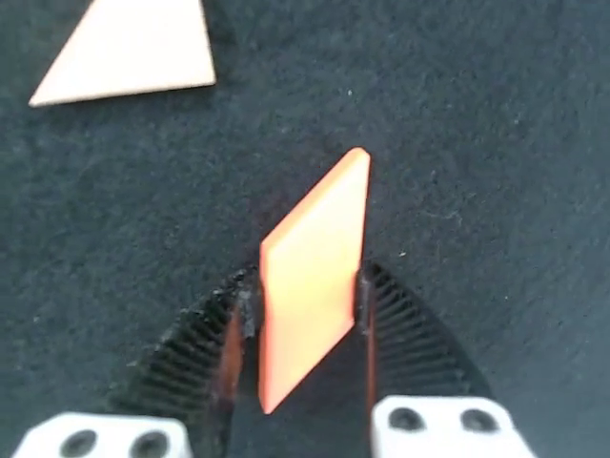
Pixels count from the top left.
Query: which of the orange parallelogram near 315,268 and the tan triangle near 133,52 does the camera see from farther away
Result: The orange parallelogram is further away.
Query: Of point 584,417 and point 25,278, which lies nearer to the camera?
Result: Closer: point 25,278
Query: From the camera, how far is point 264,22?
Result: Close to 9.5cm.
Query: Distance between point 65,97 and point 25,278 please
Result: I get 4.4cm.
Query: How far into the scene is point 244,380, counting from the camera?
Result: Estimated at 12.5cm.
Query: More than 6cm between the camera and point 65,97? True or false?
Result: true
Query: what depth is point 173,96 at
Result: Maybe 9.5cm.
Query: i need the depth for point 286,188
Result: Depth: 10.9cm.
